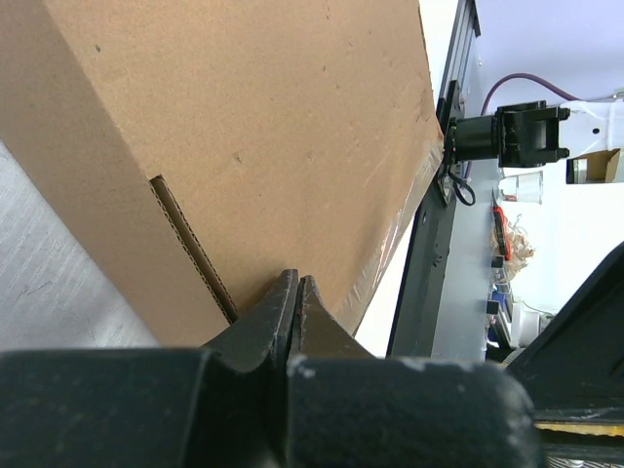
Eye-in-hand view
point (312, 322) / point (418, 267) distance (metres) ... 0.402
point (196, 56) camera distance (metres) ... 0.123
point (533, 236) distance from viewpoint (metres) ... 1.014
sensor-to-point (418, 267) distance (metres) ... 0.474
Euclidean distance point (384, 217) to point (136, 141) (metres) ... 0.167
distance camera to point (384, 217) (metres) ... 0.242
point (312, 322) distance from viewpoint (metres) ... 0.095
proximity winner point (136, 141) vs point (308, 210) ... point (136, 141)
